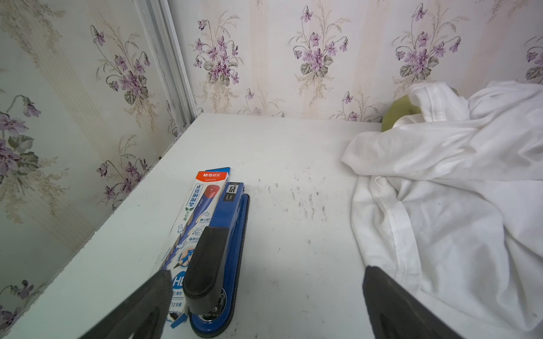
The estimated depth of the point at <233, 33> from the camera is 0.433 m.
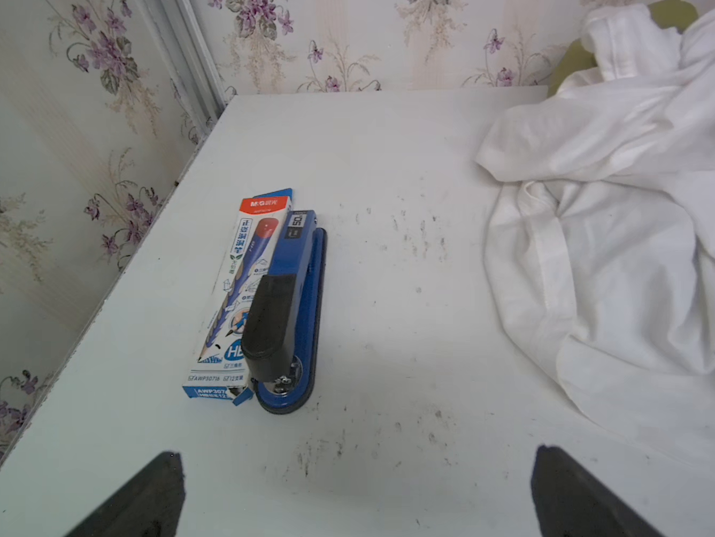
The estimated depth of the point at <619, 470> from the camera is 0.206 m.
